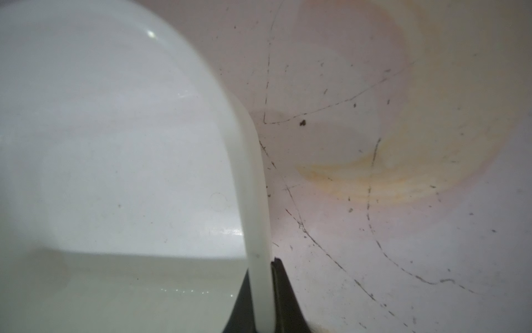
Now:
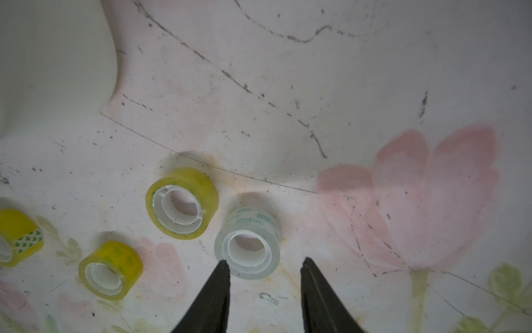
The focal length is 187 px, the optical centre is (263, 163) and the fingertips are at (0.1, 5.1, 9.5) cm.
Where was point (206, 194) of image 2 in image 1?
out of view
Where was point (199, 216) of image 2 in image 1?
out of view
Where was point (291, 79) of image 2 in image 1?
[412, 302]
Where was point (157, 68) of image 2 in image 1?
[301, 262]
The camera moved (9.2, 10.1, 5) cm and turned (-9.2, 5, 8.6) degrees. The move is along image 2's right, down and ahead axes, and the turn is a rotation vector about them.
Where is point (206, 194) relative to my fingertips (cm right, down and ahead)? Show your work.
In image 1: out of view, so can't triangulate
Depth: about 12.6 cm
Right of the camera = (x - centre x) * depth / focal length = (206 - 263) * 12.6 / 187 = -3.8 cm
Down from the camera = (y - centre y) * depth / focal length = (194 - 163) * 12.6 / 187 = 2.1 cm
Offset = (right, down, depth) - fingertips = (-3.8, 2.1, 12.6) - (0.1, 5.1, 9.5) = (-3.9, -3.0, 3.1) cm
Would the fingertips close on that exact spot? no
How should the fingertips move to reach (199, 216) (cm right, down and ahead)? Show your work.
In image 1: out of view, so can't triangulate
Depth: about 13.1 cm
Right of the camera: about -4.4 cm
Down from the camera: about 3.5 cm
Offset = (right, down, depth) - fingertips = (-4.4, 3.5, 13.1) - (0.1, 5.1, 9.5) = (-4.5, -1.6, 3.6) cm
Would the fingertips close on that exact spot? no
